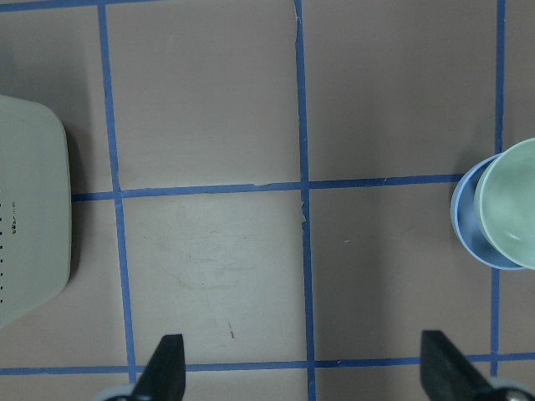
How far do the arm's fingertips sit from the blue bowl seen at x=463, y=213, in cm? That's about 35.4 cm.
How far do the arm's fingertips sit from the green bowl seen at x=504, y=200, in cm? That's about 42.1 cm.
